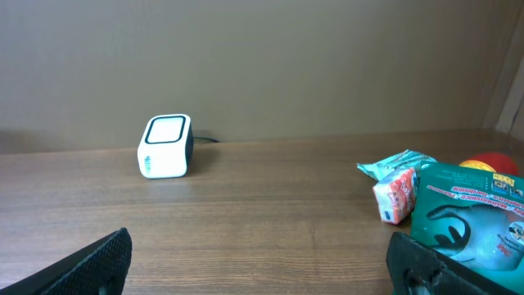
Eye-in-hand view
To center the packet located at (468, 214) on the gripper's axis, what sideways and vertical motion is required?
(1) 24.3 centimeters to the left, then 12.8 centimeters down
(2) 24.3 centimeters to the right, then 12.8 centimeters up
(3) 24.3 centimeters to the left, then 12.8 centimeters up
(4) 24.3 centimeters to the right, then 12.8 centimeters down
(4)
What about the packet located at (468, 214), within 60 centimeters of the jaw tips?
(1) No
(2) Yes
(2)
